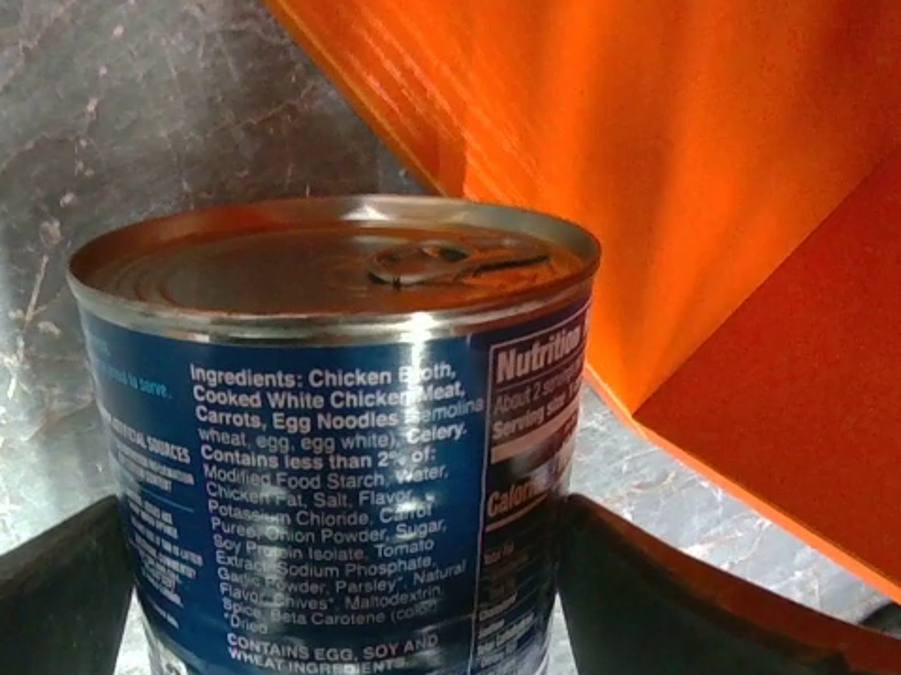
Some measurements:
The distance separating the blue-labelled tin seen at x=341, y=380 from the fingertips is 2.5 in.
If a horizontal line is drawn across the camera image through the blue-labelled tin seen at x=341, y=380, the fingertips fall below it.
